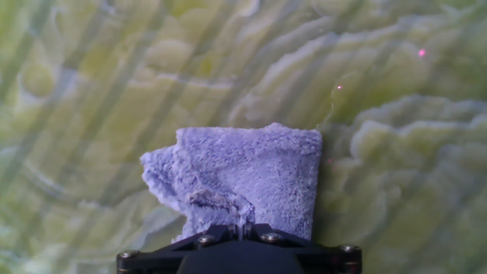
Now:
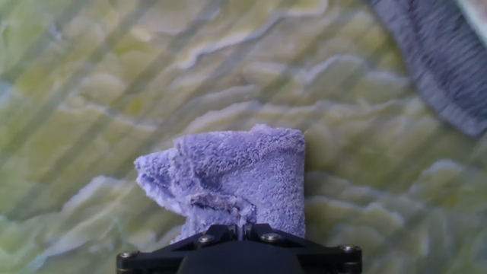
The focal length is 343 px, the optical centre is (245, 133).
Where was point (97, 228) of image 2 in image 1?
hidden
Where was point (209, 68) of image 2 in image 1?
[275, 10]
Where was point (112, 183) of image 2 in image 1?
hidden
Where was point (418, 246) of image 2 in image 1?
out of view
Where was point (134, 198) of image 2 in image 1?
hidden
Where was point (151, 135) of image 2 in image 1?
[227, 94]
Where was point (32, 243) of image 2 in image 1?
[129, 225]
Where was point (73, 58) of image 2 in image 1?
[132, 29]
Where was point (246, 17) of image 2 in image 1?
out of view
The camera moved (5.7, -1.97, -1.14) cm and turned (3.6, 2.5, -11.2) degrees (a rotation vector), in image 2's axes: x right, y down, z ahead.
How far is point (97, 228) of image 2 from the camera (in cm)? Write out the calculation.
In image 1: hidden, so can't triangulate
Depth by eye ≈ 29.5 cm
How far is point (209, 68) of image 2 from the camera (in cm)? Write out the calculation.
In image 1: (275, 10)
Lens distortion: small
Without the rotation = (275, 10) rotated by (-3.6, -2.5, 11.2) degrees = (280, 41)
Shift in x = 280 − 209 = 71 px
Pixels from centre = 280 − 245 = 35 px
Depth = (focal length × move right − pixels from centre × move ahead) ÷ shift = (343 × 5.7 − 35 × (-1.14)) ÷ 71 = (1955.1 − (-39.9)) ÷ 71 = 1995 ÷ 71 = 28.1 cm
